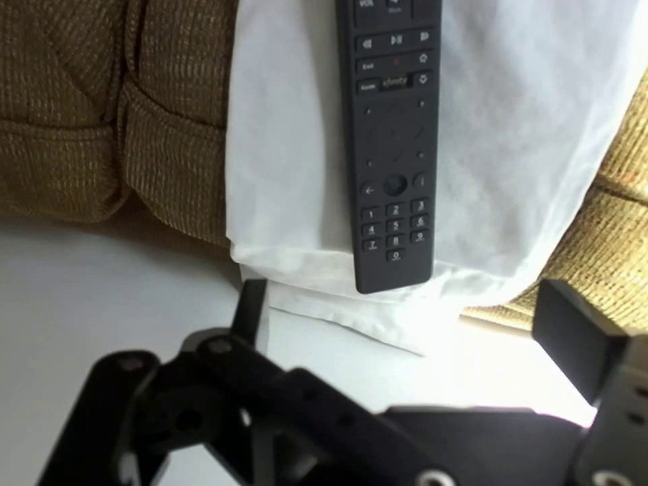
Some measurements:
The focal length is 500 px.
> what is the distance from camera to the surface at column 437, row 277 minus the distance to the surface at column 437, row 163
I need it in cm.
5.5 cm
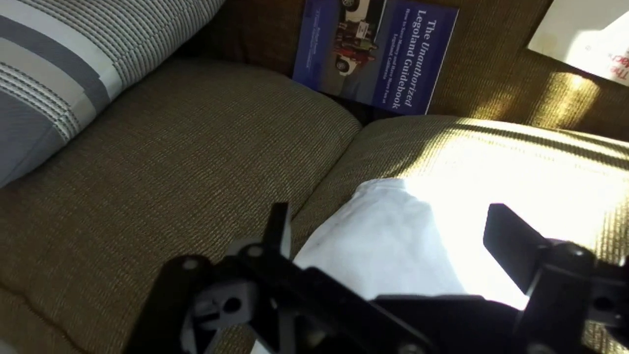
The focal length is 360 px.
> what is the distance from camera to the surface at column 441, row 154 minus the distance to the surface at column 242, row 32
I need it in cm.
-26.6 cm
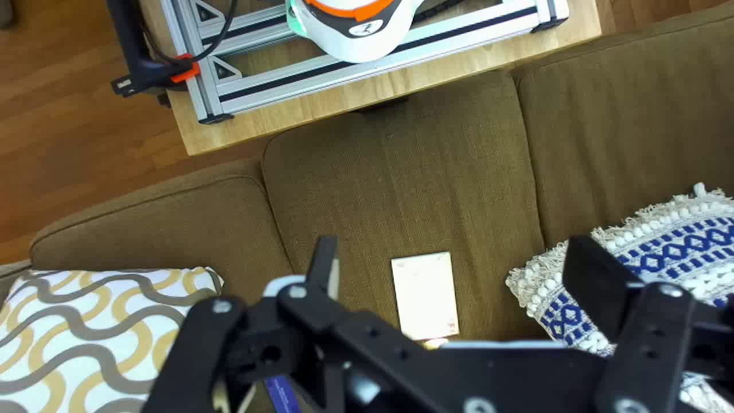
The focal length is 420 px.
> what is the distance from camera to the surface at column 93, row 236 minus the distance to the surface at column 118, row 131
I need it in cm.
-50.3 cm
